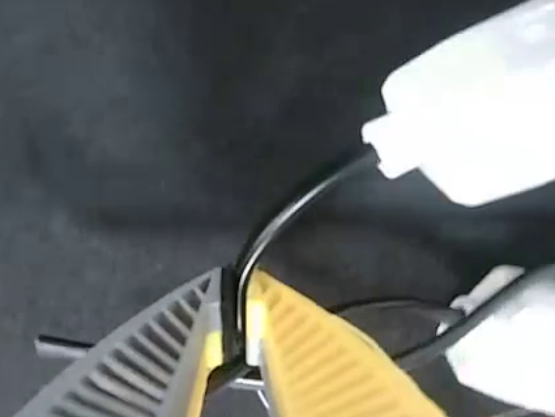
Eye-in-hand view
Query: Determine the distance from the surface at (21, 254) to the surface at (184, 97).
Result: 5.7 cm
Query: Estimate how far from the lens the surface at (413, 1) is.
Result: 11.5 cm
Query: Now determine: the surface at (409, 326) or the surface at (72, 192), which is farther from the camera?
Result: the surface at (409, 326)
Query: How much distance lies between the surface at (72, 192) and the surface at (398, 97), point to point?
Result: 7.4 cm
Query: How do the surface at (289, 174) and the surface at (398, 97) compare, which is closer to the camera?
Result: the surface at (398, 97)
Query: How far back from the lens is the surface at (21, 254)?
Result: 14.1 cm
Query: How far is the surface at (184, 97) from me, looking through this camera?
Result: 12.2 cm
